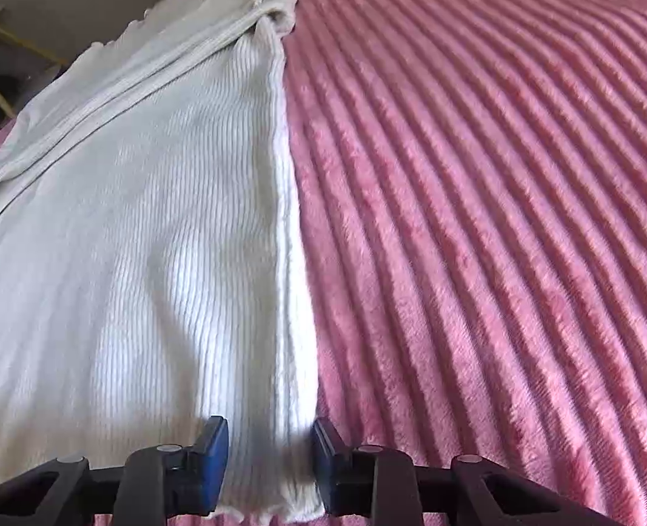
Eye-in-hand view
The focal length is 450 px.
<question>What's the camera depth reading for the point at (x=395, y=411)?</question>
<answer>0.146m.</answer>
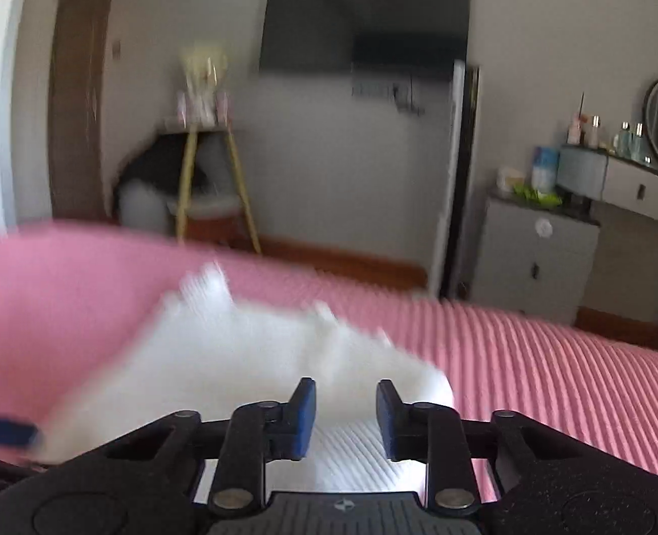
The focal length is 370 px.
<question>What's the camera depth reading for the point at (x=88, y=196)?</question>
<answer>2.450m.</answer>
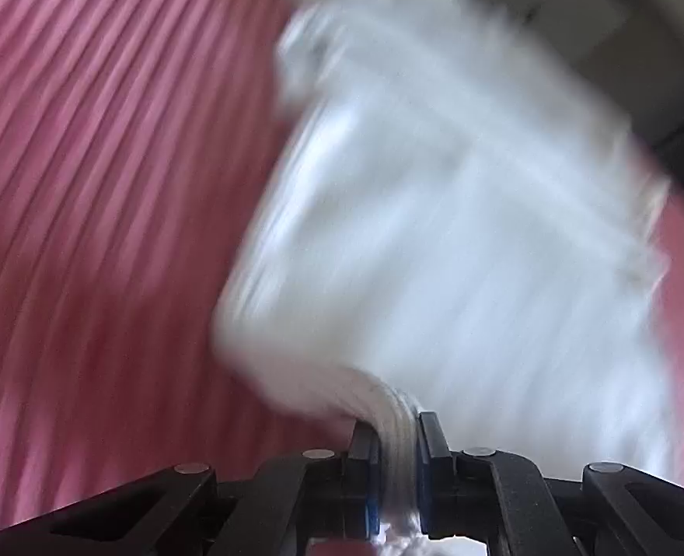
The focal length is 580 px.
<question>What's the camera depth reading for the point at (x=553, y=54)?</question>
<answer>1.418m.</answer>
